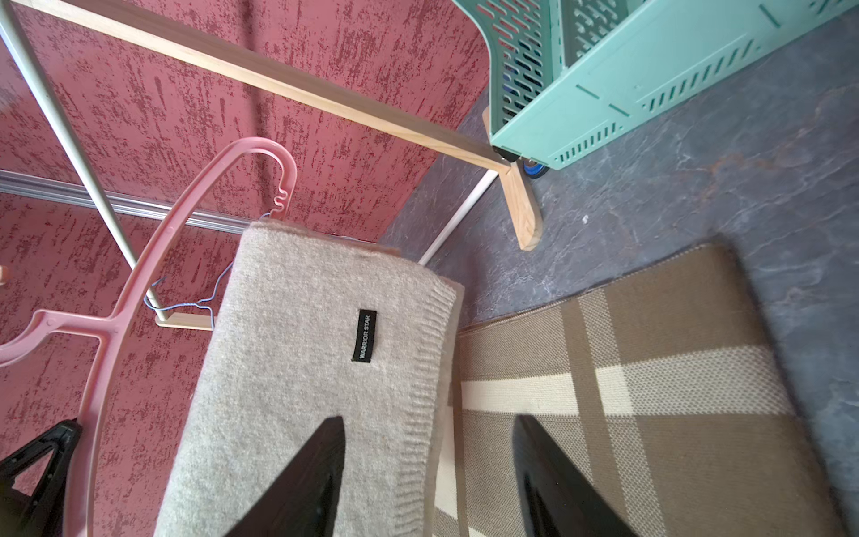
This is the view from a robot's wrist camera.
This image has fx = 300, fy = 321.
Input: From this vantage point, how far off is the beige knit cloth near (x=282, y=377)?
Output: 27.7 cm from the camera.
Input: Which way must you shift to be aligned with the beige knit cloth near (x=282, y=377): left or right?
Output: For the beige knit cloth near (x=282, y=377), it's left.
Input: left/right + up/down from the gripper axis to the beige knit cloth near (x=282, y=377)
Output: Go 13.2 cm left and 12.3 cm down.
